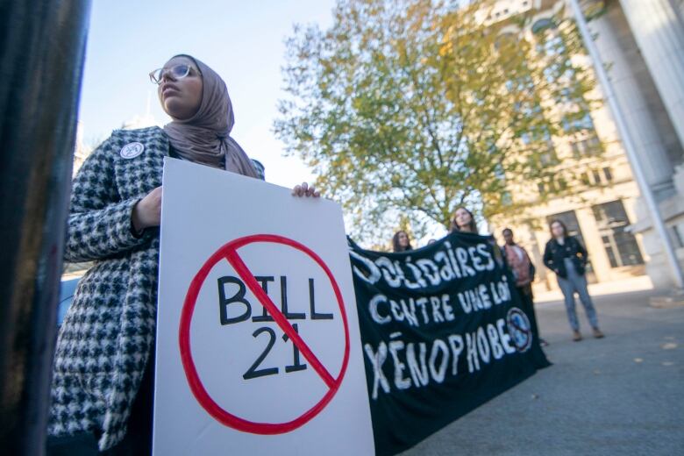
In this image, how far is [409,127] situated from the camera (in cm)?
862

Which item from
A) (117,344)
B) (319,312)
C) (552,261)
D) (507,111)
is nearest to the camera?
(117,344)

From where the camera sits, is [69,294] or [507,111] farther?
[507,111]

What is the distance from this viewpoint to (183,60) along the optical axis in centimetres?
159

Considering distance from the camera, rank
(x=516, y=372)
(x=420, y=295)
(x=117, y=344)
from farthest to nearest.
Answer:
(x=516, y=372), (x=420, y=295), (x=117, y=344)

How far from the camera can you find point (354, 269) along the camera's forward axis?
2871 millimetres

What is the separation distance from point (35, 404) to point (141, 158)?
3.95ft

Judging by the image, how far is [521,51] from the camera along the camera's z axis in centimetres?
874

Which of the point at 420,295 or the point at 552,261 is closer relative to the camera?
the point at 420,295

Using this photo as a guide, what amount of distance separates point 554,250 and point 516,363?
2846 millimetres

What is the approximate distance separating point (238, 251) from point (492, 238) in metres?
3.88

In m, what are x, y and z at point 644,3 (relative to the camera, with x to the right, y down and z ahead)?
(7.90, -5.86, 10.16)

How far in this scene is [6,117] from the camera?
29 cm

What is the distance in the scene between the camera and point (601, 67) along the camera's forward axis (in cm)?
917

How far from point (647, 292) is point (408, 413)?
37.4 feet

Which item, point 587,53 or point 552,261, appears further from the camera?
point 587,53

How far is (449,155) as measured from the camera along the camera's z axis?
8953 millimetres

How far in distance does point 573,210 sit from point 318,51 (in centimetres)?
2264

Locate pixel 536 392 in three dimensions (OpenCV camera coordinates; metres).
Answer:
(1.71, 1.45, 3.43)

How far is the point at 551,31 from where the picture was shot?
1024 centimetres

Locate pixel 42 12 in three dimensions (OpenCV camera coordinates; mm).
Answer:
(-264, -190, 344)

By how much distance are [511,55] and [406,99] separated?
8.23 feet

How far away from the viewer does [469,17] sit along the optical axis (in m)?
8.73
